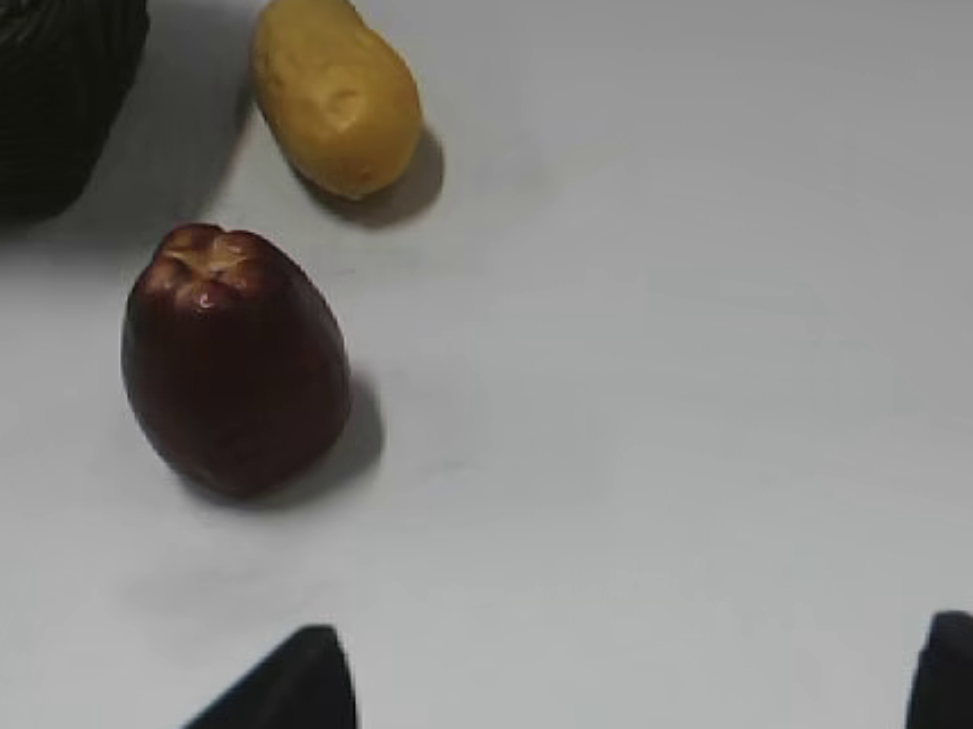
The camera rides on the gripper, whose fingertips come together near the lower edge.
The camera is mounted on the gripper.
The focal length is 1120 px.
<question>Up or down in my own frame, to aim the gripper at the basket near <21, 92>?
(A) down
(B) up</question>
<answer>B</answer>
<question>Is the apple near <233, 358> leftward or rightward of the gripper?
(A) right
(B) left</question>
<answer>B</answer>
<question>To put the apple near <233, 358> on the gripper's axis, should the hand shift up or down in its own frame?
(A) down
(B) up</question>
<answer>A</answer>
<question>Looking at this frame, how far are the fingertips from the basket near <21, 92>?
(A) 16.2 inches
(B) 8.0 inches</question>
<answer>A</answer>
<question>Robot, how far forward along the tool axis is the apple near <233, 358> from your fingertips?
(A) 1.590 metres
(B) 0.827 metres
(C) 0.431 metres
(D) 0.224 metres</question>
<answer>D</answer>
